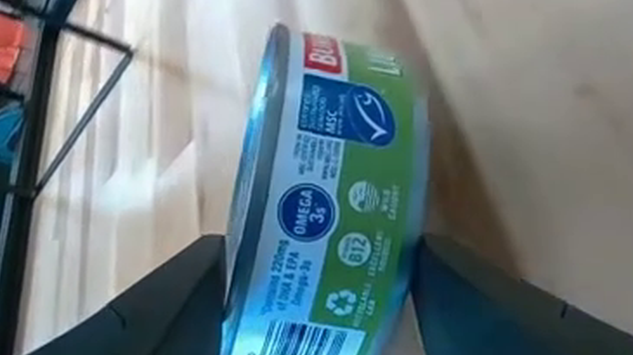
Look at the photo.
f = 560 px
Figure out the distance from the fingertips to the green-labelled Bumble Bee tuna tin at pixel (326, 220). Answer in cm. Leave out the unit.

1.2

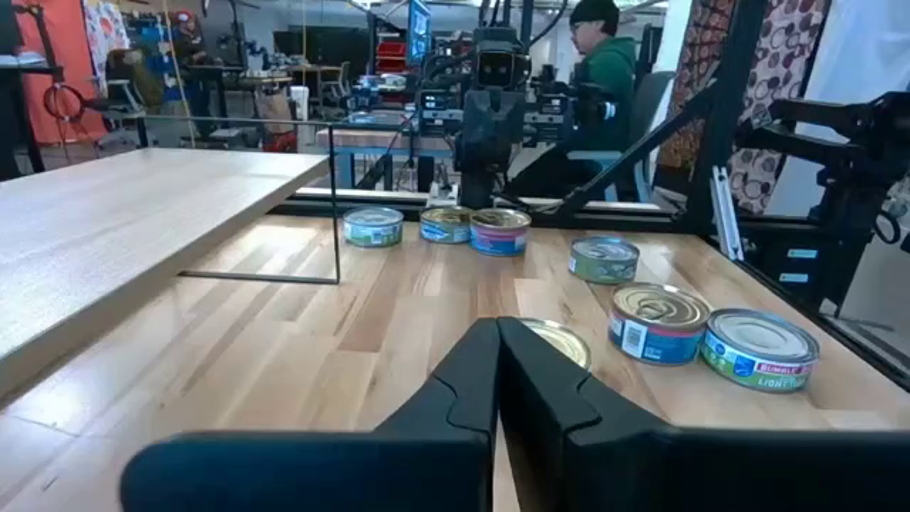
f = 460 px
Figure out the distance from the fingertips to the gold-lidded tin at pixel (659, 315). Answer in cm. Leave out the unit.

34.3

